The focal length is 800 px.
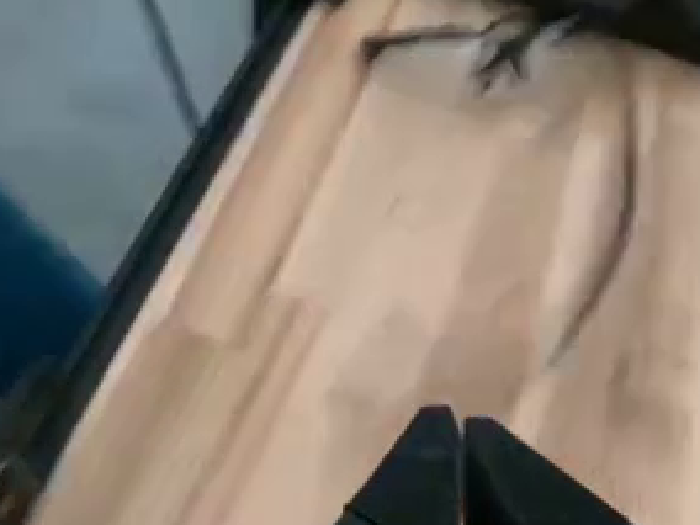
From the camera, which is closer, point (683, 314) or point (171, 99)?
point (683, 314)

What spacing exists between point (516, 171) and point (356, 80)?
0.11 metres

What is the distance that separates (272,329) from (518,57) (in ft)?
0.73

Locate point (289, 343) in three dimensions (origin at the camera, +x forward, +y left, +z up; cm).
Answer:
(38.2, 2.9, -3.9)

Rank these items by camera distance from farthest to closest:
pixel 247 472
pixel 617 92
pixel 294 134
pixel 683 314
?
1. pixel 617 92
2. pixel 294 134
3. pixel 683 314
4. pixel 247 472

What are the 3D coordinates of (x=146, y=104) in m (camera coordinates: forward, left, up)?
(1.440, 0.357, 0.276)

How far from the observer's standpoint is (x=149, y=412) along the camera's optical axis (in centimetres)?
35.5

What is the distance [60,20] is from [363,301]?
1.33m

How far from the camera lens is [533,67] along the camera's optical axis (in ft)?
1.67

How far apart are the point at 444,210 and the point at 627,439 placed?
0.15 metres

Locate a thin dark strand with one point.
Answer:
[627,208]

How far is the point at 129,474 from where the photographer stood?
0.34 m

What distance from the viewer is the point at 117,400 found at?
0.36 meters

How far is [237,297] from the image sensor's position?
1.288ft

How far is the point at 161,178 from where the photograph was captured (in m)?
1.35

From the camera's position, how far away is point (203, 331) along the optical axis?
0.38 metres

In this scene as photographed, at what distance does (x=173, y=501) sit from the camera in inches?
13.16

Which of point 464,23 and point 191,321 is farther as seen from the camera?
point 464,23
